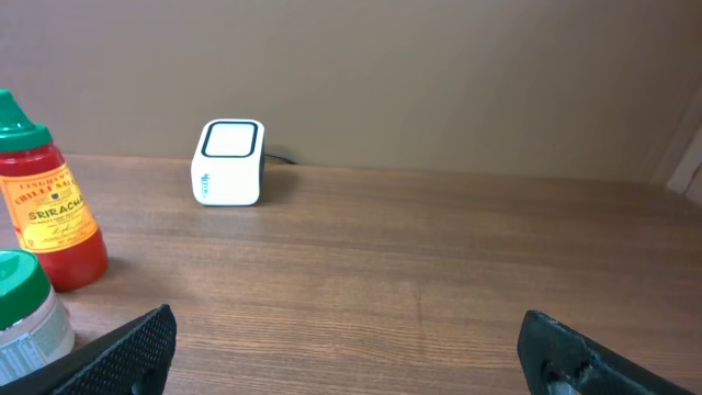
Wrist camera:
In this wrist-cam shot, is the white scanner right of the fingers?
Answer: no
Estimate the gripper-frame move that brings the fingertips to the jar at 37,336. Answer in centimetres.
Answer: left by 21.6 centimetres, then down by 11.9 centimetres, then forward by 10.9 centimetres
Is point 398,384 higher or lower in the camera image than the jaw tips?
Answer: lower
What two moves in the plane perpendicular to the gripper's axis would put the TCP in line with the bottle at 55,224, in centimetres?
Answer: left by 25.8 centimetres, then down by 7.9 centimetres
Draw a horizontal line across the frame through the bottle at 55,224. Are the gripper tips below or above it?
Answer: below
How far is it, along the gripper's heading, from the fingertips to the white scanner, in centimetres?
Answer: roughly 38.2 centimetres
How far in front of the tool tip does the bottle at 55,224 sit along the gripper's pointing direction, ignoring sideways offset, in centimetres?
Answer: roughly 19.7 centimetres
